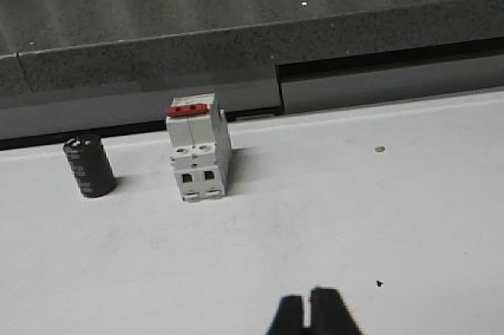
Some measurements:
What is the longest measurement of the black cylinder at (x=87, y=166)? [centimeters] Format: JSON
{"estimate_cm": 5.2}
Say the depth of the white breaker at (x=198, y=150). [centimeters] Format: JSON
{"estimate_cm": 44.7}
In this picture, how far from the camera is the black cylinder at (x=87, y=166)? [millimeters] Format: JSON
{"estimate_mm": 475}
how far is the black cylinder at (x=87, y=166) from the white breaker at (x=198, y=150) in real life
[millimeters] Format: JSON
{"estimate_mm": 99}
